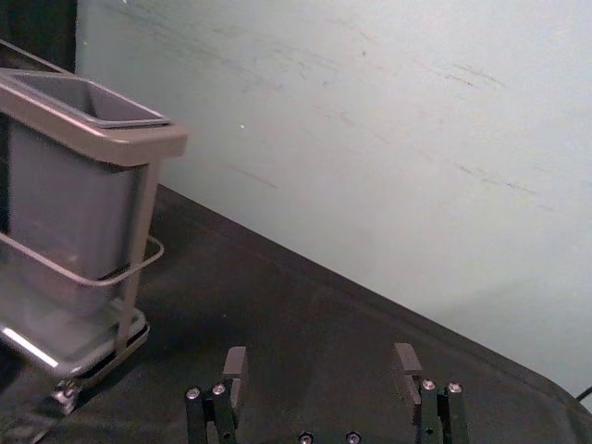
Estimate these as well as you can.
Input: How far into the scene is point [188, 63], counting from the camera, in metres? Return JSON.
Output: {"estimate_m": 0.724}
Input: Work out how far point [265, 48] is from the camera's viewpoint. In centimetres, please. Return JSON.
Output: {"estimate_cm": 66.7}
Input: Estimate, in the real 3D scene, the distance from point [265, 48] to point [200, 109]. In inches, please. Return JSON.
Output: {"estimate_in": 7.2}
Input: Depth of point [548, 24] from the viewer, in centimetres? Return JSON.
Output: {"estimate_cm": 52.9}
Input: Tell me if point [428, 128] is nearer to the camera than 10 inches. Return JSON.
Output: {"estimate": false}
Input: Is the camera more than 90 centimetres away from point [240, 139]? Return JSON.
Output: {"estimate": false}
